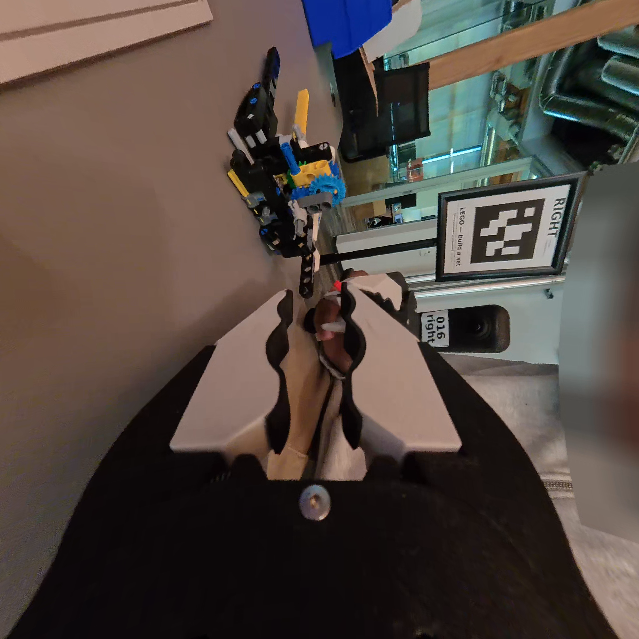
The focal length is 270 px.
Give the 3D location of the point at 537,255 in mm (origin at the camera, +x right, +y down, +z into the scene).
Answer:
(581, -171, 712)

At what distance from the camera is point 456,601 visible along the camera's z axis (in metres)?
0.04

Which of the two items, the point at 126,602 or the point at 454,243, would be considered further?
the point at 454,243

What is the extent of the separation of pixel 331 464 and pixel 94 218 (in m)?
0.23

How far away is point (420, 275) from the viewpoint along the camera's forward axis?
3054mm

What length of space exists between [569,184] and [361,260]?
2557 millimetres

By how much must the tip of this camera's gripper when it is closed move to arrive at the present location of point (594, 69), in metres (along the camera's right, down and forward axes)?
(2.607, -2.362, 2.392)

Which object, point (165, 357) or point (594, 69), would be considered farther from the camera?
point (594, 69)

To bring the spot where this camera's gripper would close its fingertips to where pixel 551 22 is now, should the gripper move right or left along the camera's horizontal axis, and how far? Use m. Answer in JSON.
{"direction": "right", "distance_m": 1.603}

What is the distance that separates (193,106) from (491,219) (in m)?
0.78

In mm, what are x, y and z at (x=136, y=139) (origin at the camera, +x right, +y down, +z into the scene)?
(-69, -68, 101)

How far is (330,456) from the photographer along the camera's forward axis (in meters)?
0.23

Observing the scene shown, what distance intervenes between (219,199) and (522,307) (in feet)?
10.66

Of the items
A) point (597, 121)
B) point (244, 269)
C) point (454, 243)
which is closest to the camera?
point (244, 269)

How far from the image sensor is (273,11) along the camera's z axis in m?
0.24

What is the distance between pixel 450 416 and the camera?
7.1 cm

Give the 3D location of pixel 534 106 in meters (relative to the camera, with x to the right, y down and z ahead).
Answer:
(2.595, -2.567, 3.228)

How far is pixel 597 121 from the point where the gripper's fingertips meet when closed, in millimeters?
3975

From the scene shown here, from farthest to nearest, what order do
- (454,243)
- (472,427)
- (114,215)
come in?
1. (454,243)
2. (114,215)
3. (472,427)

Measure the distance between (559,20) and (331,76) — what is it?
2.68 m

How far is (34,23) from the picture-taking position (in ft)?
0.23

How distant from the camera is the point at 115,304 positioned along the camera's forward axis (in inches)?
3.50

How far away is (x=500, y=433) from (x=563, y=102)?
171.49 inches

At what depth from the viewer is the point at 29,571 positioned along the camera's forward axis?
0.06m

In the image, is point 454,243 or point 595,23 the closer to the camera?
point 454,243

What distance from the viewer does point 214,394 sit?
0.250 ft

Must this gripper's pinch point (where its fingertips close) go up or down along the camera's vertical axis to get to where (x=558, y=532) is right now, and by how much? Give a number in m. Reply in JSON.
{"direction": "down", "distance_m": 0.054}
